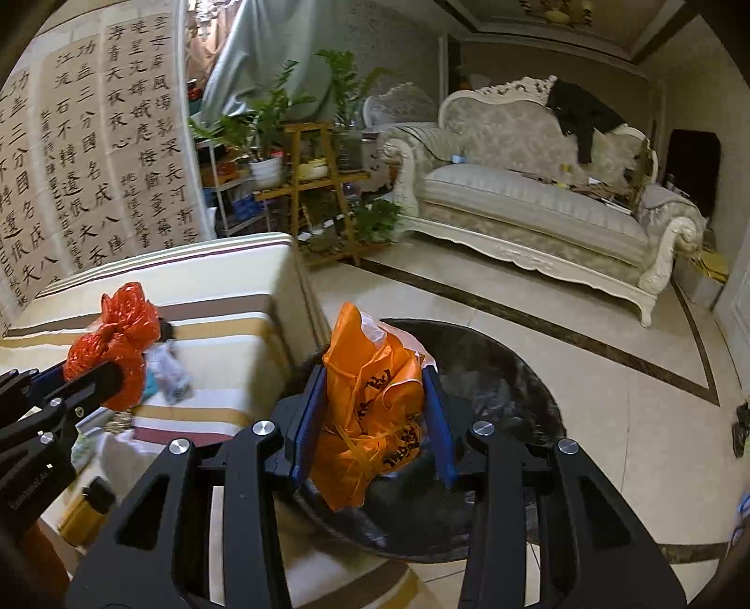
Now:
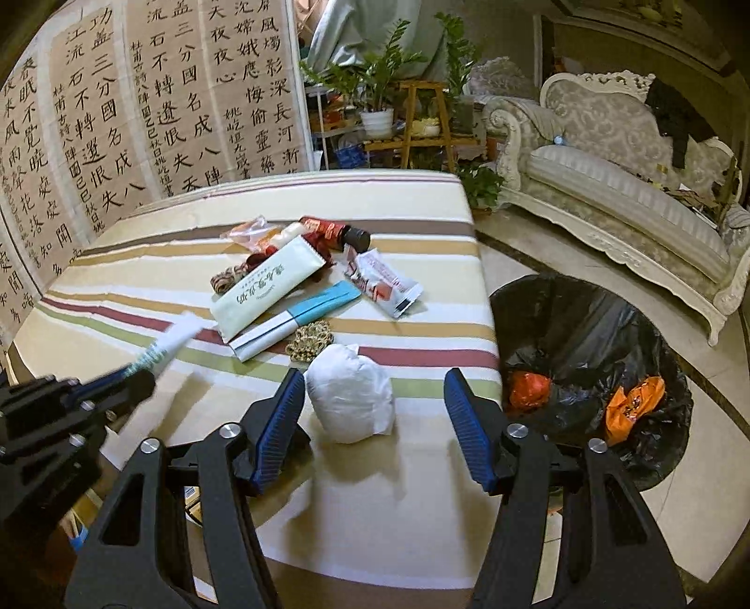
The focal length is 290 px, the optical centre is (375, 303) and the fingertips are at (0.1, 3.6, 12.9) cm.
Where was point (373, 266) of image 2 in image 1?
[158, 360]
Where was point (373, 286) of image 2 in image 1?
[157, 378]
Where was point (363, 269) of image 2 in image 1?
[152, 363]
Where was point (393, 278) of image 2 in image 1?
[171, 370]
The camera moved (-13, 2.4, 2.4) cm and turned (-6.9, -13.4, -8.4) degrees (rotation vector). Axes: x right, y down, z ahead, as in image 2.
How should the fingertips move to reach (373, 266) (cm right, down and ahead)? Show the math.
Same point in image 1: (158, 360)
Lens distortion: too large to triangulate
Depth by eye ≈ 20.2 cm
Right of the camera = (x − centre x) × depth / focal length = (373 − 375) × 20.2 / 290 = -0.1 cm
Down from the camera = (y − centre y) × depth / focal length = (266 − 303) × 20.2 / 290 = -2.6 cm
From the fingertips = (right, down, depth) − fingertips = (-0.1, -2.6, 20.2) − (0.1, 3.6, 12.9) = (-0.2, -6.2, 7.3) cm
Between the fingers? no
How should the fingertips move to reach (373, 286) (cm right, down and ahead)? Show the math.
Same point in image 1: (157, 378)
Lens distortion: too large to triangulate
Depth by eye ≈ 19.1 cm
Right of the camera = (x − centre x) × depth / focal length = (373 − 375) × 19.1 / 290 = -0.1 cm
Down from the camera = (y − centre y) × depth / focal length = (286 − 303) × 19.1 / 290 = -1.1 cm
From the fingertips = (right, down, depth) − fingertips = (-0.1, -1.1, 19.1) − (0.1, 3.6, 12.9) = (-0.2, -4.7, 6.2) cm
Between the fingers? no
